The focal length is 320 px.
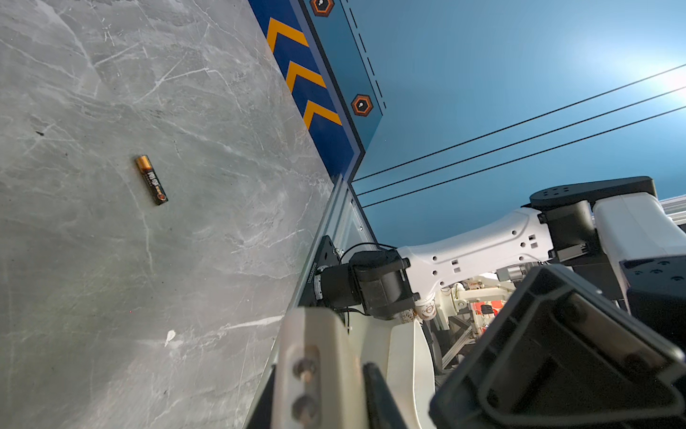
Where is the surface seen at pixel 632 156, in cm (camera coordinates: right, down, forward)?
(56.1, -10.7, 64.7)

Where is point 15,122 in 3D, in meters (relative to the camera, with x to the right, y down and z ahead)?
(-0.218, -0.057, 0.197)

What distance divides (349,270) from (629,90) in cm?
58.7

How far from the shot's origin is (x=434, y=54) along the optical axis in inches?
23.78

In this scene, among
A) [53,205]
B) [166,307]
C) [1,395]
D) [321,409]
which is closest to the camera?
[321,409]

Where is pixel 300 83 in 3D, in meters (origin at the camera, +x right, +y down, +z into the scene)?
(-0.093, -0.265, 0.668)

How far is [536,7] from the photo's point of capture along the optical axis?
544 millimetres

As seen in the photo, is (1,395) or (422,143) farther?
(422,143)

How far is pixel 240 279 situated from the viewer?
14.29 inches

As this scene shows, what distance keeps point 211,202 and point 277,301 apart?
15.0 cm

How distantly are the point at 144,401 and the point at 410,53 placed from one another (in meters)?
0.629

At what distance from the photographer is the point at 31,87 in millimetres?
209

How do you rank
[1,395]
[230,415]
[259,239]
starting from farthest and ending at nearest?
1. [259,239]
2. [230,415]
3. [1,395]

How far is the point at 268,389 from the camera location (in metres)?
0.083

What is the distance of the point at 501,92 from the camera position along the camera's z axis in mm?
622

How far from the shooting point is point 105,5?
0.910 feet

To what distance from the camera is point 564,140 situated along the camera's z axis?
2.136ft

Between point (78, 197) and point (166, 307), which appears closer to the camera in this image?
point (78, 197)

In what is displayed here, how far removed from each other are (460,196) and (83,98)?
0.704 meters

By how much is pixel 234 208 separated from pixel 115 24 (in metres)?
0.206

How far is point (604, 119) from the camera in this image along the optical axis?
2.036ft

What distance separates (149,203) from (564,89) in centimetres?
69.9

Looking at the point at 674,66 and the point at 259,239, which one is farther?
the point at 674,66
